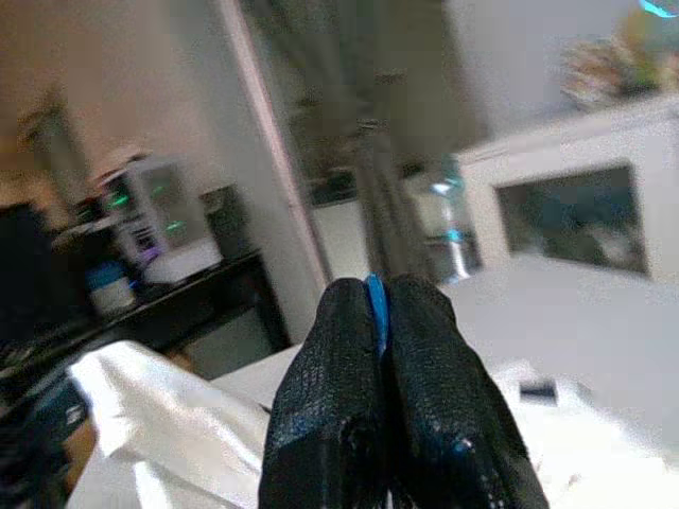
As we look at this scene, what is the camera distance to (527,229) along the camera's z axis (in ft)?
2.973

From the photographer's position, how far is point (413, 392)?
2.45 inches

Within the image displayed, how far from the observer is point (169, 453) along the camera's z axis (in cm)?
22.5

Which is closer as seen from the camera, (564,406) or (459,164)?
(564,406)

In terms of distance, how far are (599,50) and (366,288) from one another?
1152mm

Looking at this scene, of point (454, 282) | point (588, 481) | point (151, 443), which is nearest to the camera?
point (151, 443)

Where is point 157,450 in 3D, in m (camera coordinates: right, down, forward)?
(-0.094, 0.104, 0.222)

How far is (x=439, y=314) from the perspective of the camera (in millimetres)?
79

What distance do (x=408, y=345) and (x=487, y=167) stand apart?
0.879 m

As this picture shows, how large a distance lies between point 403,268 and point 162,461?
4.001ft

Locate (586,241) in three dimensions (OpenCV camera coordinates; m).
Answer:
(0.491, -0.018, 0.841)

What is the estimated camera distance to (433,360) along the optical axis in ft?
0.215

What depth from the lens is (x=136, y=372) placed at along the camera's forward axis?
9.69 inches

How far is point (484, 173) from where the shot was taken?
886mm

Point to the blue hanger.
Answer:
(373, 302)

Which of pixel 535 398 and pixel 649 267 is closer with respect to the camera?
pixel 535 398

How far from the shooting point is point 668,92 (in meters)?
0.837

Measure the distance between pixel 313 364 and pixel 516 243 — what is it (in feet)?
3.087
